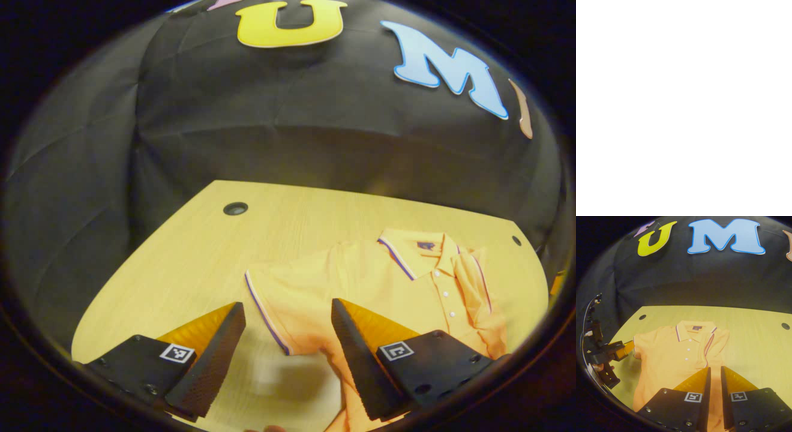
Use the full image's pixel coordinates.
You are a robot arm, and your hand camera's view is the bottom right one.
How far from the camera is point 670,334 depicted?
1.458 ft

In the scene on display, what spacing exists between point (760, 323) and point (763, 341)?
13.0 centimetres

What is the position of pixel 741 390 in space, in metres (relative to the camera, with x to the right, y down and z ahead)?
(0.051, 0.078, 0.062)

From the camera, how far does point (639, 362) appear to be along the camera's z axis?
356 mm

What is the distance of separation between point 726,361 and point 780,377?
0.702 feet

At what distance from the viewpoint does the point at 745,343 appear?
312 millimetres

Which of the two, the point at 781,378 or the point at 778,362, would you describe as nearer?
the point at 781,378

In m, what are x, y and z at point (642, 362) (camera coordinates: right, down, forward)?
(-0.188, 0.171, 0.355)

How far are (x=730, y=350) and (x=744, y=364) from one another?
83mm

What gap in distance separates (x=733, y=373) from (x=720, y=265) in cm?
49.0

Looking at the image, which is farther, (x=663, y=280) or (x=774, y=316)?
(x=663, y=280)

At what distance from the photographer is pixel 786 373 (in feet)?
0.445

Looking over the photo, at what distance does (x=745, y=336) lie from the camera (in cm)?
33.7

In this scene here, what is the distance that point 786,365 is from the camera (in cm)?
16.0

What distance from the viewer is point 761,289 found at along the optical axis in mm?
357

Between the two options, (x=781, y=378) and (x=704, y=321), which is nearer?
(x=781, y=378)

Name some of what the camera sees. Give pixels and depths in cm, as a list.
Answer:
- whole shirt (667, 357): 35.0 cm

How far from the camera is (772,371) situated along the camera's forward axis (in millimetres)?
177
